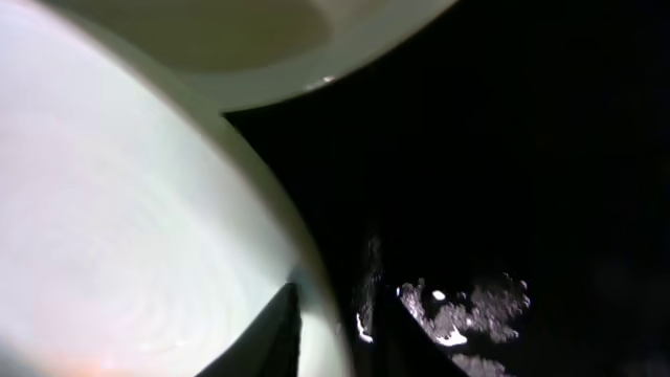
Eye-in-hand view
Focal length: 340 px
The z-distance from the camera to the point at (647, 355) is 8.7 centimetres.
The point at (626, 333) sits 8.7 centimetres from the camera.
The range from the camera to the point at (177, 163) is 9.1 centimetres.
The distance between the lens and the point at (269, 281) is 9.5 centimetres.
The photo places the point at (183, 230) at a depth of 9.8 centimetres.
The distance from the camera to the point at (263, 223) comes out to 8.8 centimetres.
